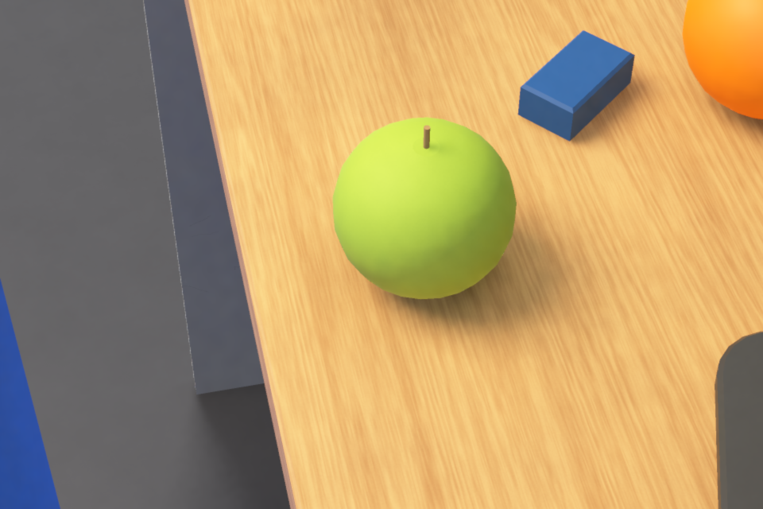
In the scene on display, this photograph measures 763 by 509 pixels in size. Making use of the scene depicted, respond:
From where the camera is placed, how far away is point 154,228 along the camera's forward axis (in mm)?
1831

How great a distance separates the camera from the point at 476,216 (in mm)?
605

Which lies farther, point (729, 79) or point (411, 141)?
point (729, 79)

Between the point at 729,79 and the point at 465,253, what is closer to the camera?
the point at 465,253

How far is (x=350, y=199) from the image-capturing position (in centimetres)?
61.4

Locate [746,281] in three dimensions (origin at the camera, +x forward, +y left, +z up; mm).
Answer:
(656, -151, -11)

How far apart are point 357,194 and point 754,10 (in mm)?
195

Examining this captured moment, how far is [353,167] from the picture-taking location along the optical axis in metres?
0.619

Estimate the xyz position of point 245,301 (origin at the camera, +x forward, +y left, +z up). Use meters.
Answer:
(1.578, 0.135, -0.046)

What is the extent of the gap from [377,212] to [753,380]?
0.158 m

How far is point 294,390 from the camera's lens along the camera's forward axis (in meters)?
0.617

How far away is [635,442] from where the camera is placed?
0.600m

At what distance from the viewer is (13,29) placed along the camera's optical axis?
6.797 ft

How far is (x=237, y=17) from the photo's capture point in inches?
30.31

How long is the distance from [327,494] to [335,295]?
0.097 metres

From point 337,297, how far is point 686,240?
0.151 m

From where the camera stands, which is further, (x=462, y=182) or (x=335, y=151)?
(x=335, y=151)

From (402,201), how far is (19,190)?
1.345 meters

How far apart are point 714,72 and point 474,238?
6.13 inches

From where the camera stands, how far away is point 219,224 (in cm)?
149.1

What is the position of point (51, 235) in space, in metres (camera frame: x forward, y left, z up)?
(1.824, 0.381, 0.022)
